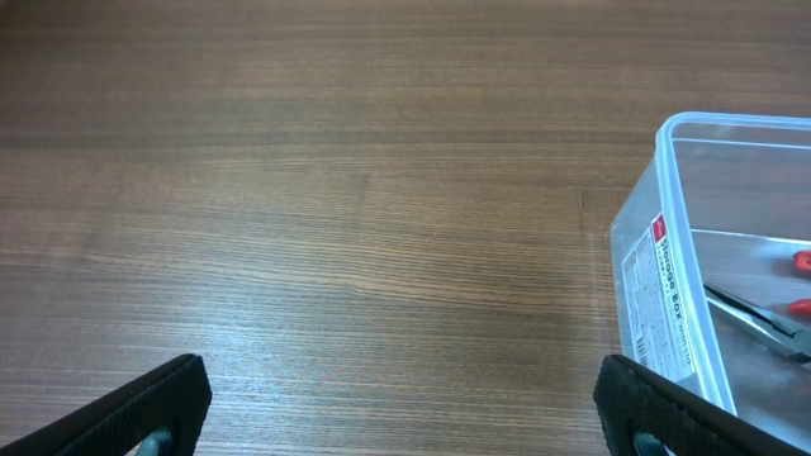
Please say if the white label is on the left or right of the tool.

right

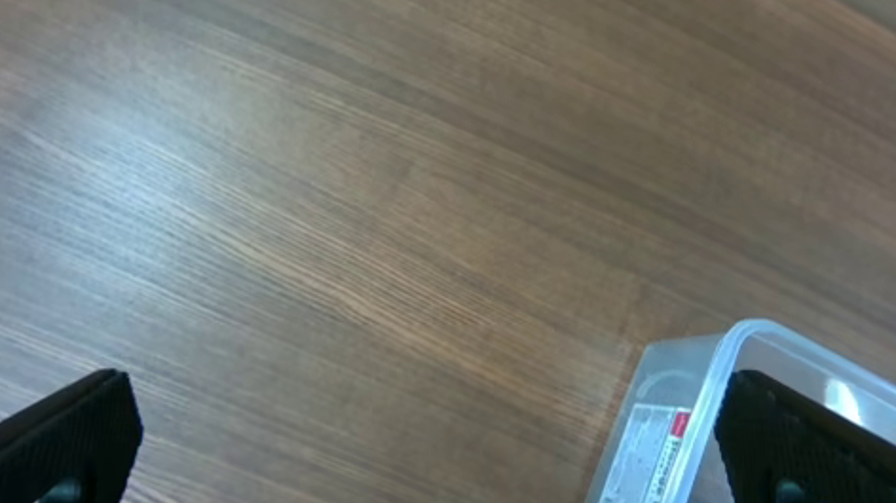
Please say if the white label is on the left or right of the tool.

right

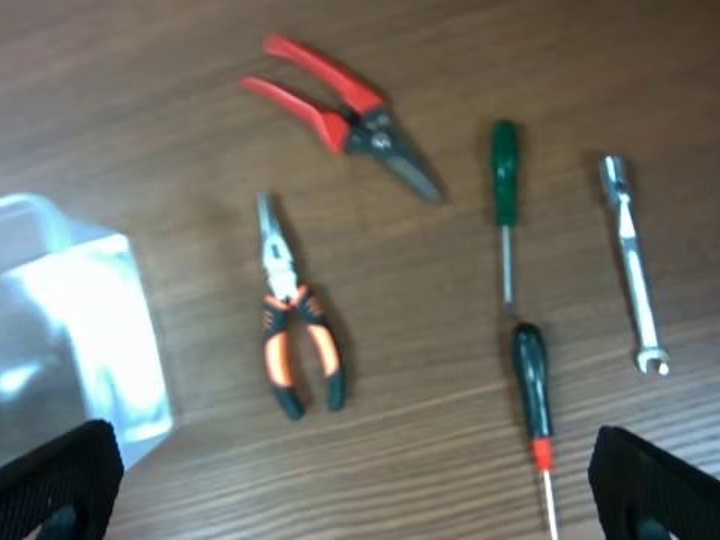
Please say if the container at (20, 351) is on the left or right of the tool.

left

